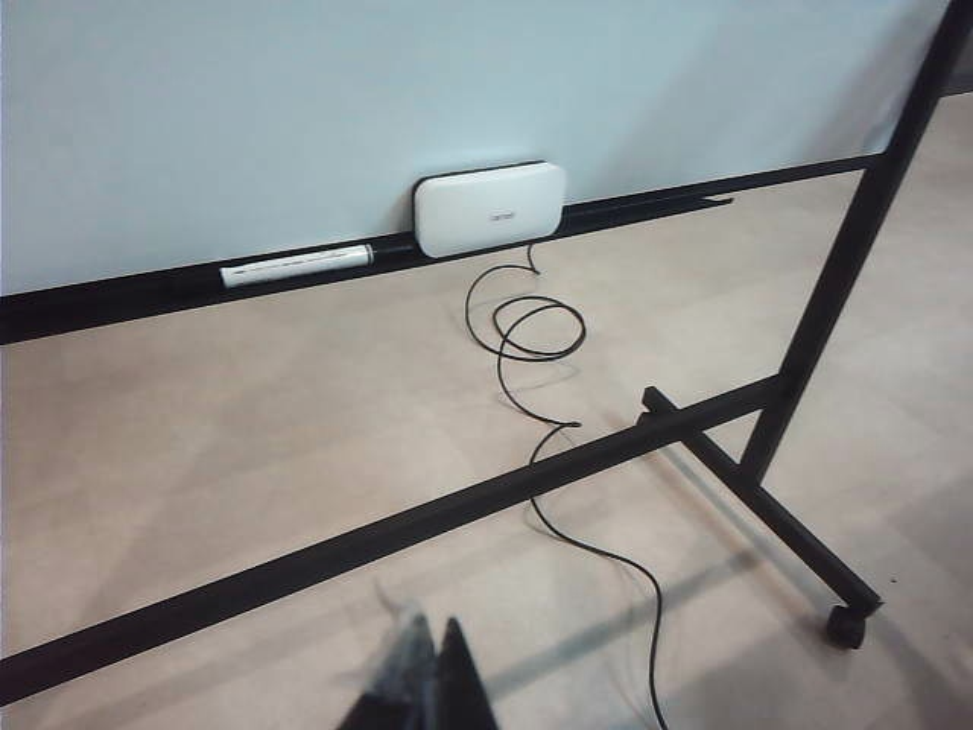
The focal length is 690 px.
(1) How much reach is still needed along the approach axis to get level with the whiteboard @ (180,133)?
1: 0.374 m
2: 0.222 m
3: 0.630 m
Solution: 1
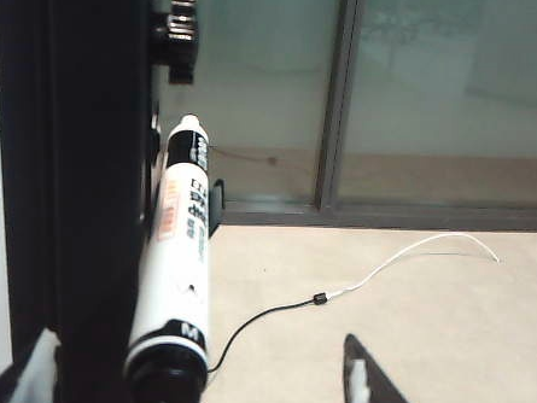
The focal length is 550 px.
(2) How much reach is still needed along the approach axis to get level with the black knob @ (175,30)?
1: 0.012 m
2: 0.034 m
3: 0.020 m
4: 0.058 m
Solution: 4
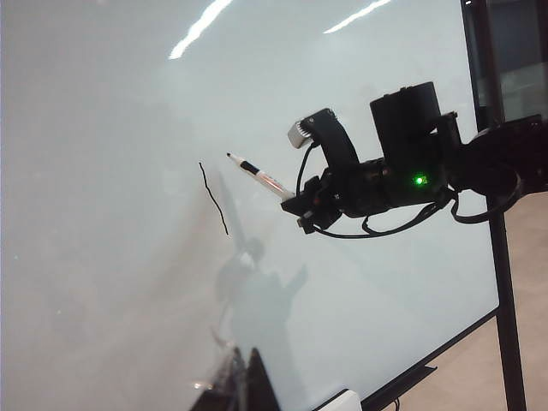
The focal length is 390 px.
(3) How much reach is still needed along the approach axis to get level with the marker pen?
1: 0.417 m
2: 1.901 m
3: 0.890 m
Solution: 1
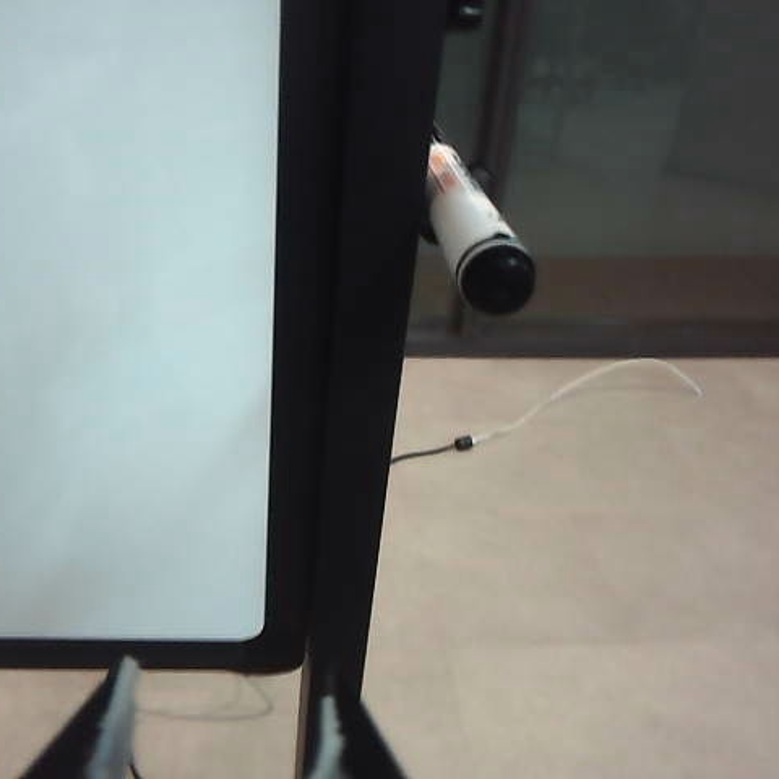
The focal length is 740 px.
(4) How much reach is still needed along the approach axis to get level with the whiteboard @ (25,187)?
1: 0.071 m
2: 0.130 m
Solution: 2
